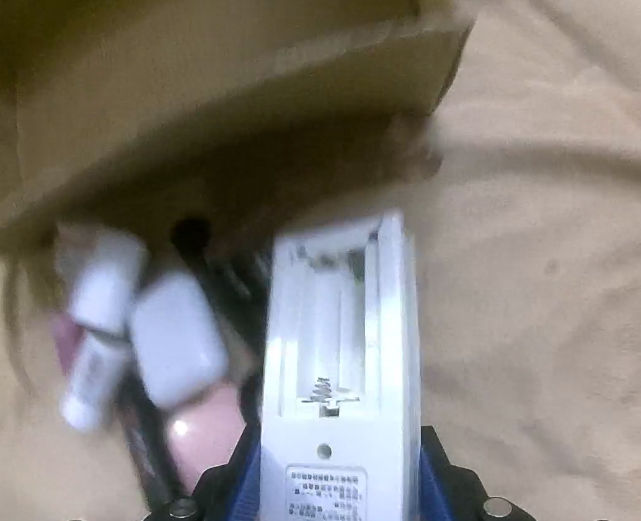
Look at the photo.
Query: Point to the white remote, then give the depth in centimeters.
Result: 337,437, 9.1 centimeters
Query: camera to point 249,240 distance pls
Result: 15.4 centimeters
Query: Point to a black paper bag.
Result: I can't tell, because I don't see any black paper bag.
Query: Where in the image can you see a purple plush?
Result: I can't tell, because I don't see any purple plush.
